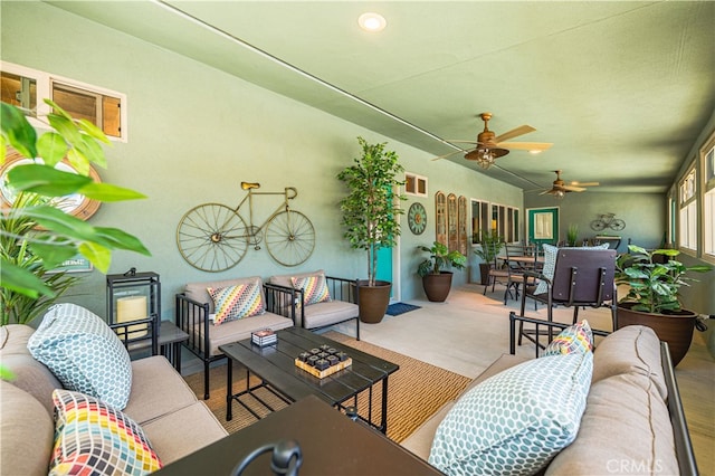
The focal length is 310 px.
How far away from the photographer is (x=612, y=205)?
10266 millimetres

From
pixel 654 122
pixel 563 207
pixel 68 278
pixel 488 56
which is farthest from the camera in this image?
pixel 563 207

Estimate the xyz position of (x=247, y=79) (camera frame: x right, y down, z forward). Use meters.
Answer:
(-1.17, -1.67, 3.32)

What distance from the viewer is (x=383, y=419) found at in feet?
6.07

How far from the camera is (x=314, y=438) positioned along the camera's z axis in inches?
36.1

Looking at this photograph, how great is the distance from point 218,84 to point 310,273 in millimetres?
2252

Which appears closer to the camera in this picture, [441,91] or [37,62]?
[37,62]

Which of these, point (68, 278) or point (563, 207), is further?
point (563, 207)

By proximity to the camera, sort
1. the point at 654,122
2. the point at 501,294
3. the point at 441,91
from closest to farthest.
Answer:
the point at 441,91
the point at 654,122
the point at 501,294

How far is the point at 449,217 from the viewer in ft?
22.5

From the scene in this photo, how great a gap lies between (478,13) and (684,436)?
8.38ft

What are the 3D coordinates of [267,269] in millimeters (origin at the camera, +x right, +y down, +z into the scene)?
(-1037, 367, 3615)

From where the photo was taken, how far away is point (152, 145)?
274 centimetres

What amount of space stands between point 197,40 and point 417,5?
184cm

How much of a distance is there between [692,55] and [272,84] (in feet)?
12.6

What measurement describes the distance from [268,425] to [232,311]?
2.05 meters

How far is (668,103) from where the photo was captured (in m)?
3.61

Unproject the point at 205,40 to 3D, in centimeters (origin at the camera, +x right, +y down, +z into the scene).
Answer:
(-129, -167, 265)

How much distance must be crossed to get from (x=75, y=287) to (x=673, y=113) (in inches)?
257

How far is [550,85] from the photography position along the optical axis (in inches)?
129

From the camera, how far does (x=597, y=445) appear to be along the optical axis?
73 centimetres

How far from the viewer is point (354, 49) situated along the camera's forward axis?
270 centimetres

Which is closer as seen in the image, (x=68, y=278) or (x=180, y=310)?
(x=68, y=278)
